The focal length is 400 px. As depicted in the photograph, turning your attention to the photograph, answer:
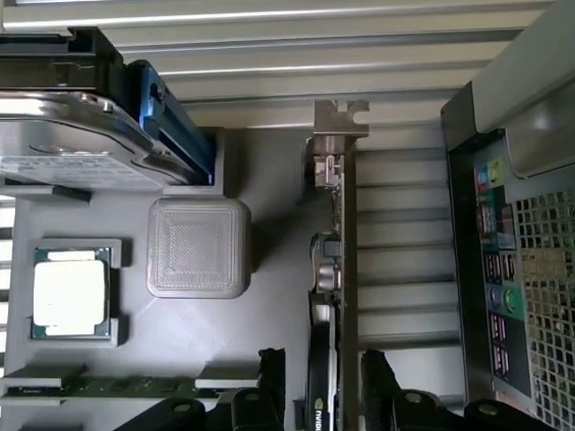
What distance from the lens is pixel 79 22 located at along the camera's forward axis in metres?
0.276

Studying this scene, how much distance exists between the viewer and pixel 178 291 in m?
0.113

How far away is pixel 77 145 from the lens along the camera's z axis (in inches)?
5.67

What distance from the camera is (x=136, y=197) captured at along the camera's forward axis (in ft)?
0.836

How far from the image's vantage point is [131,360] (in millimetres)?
247

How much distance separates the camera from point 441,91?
0.265 meters

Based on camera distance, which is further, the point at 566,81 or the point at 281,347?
the point at 281,347

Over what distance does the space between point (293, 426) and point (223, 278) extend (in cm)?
16.5

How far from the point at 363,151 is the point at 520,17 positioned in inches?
5.69

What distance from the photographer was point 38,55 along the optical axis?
10.9 centimetres

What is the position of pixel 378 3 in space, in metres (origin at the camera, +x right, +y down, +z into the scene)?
(0.063, -0.147, 0.273)

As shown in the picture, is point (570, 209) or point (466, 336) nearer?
point (570, 209)

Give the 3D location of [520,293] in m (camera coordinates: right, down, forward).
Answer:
(0.118, 0.039, 0.200)

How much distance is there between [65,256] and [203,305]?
0.287 ft

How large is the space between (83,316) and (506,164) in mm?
252

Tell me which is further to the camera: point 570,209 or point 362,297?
point 362,297

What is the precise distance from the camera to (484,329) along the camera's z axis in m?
0.234
